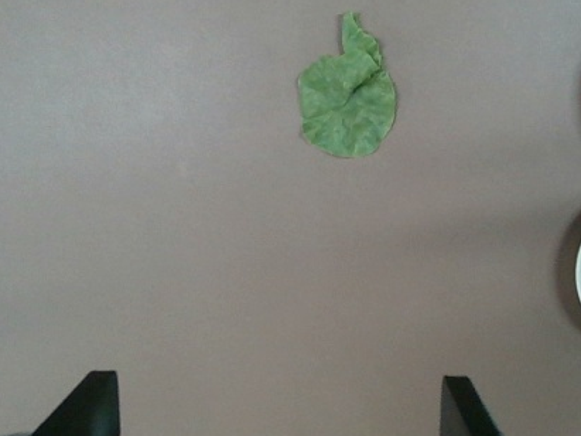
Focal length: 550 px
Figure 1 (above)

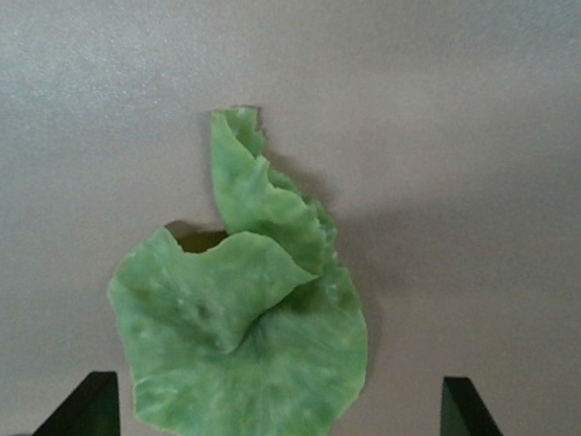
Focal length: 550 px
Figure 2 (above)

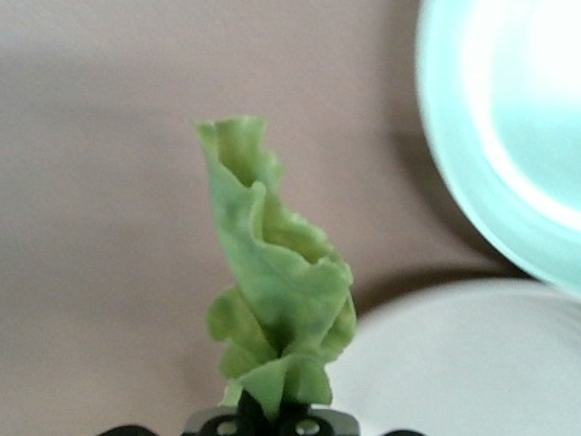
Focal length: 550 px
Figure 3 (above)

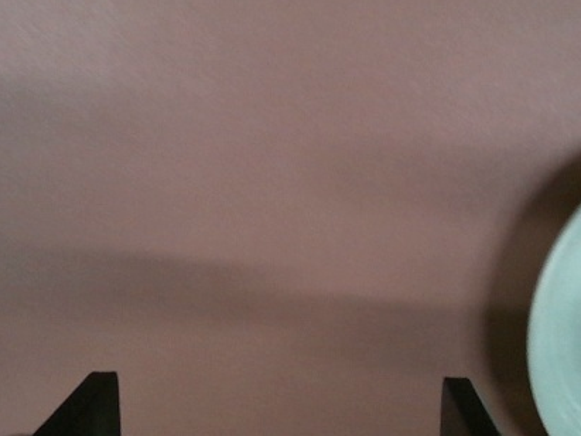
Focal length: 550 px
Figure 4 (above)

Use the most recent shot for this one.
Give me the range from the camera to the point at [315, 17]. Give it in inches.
9.5
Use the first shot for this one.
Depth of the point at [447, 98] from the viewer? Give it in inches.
22.9
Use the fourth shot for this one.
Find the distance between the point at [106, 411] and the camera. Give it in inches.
5.8
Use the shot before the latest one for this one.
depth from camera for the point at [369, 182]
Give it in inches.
9.3
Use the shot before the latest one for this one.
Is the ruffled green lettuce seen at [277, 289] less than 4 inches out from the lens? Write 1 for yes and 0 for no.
0
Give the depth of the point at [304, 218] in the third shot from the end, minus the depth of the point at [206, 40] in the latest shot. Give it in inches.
-1.8
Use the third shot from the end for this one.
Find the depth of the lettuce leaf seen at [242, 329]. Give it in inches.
8.6
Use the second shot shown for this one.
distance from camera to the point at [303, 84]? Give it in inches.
7.8
